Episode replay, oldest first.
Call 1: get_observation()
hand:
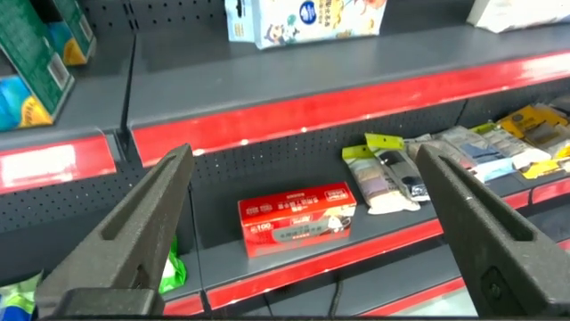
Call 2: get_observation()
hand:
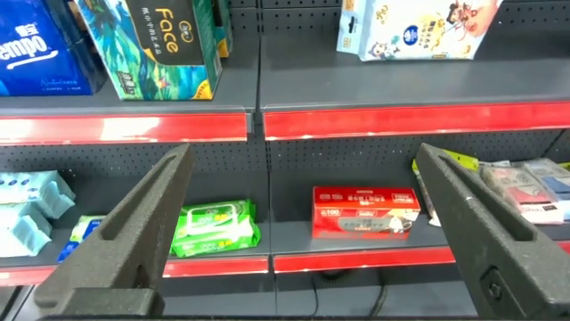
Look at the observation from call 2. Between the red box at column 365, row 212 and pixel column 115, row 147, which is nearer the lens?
the red box at column 365, row 212
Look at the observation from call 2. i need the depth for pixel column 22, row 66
approx. 16.7 in
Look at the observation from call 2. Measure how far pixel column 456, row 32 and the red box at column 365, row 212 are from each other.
approx. 15.2 in
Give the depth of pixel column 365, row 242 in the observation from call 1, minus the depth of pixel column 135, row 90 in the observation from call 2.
9.7 in
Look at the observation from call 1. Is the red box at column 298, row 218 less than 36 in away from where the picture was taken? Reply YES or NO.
YES
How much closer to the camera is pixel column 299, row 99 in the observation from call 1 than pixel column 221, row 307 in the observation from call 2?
25.1 in
